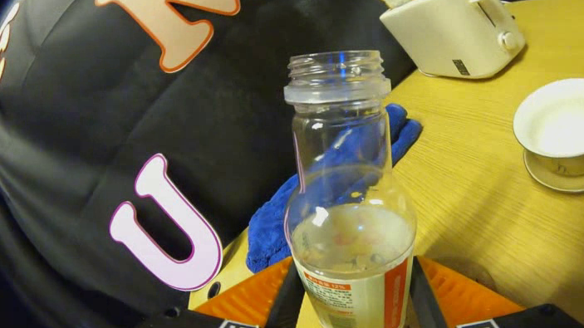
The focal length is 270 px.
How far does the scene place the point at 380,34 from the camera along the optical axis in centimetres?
45.2

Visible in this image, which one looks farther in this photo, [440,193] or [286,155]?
[286,155]

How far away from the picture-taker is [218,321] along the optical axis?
0.079 metres

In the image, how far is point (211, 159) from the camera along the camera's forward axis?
51.9 cm

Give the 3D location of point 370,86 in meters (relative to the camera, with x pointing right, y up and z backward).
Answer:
(0.026, 0.030, -0.084)

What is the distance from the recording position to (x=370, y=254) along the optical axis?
0.096 meters

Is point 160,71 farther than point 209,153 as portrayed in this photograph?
No

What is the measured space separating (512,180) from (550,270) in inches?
4.02

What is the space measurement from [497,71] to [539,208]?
0.815 feet

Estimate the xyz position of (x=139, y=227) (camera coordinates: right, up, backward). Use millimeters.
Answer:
(-351, -160, -514)

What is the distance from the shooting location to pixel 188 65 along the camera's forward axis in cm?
43.7

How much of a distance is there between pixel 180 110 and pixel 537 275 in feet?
1.828

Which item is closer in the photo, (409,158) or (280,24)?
(409,158)

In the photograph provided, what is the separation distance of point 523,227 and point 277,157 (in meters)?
0.457

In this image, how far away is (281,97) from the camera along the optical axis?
0.494 metres

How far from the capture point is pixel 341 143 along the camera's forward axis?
0.092 m

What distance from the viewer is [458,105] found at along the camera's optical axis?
303 mm
